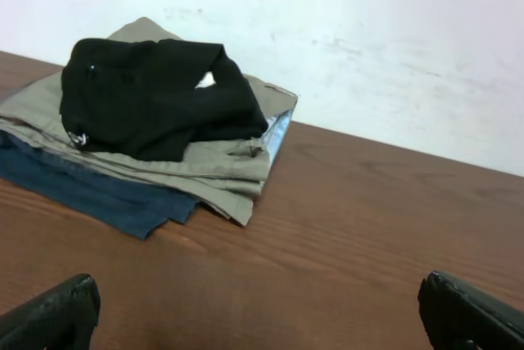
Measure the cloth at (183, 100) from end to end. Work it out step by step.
Actual size ≈ 20.0 cm
Endpoints: (61, 100), (255, 100)
Size in the image = 255 - 61 = 194 px
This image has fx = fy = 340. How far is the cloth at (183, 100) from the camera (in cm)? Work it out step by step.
Depth = focal length * actual size / size in the image = 340 * 20.0 / 194 = 35.1 cm
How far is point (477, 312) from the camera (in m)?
0.07
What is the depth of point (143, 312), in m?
0.25
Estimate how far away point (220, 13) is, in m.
0.53
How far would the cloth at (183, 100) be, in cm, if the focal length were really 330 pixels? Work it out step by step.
Depth = focal length * actual size / size in the image = 330 * 20.0 / 194 = 34.0 cm
